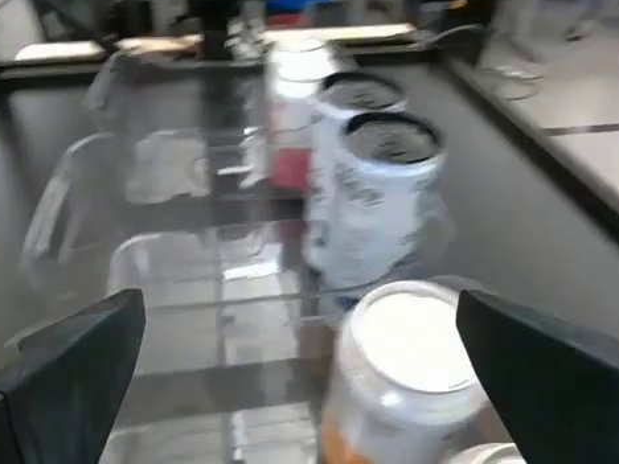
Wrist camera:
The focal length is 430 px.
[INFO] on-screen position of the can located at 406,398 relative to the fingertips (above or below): below
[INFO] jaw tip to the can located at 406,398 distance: 9.1 centimetres
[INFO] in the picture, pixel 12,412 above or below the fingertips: below
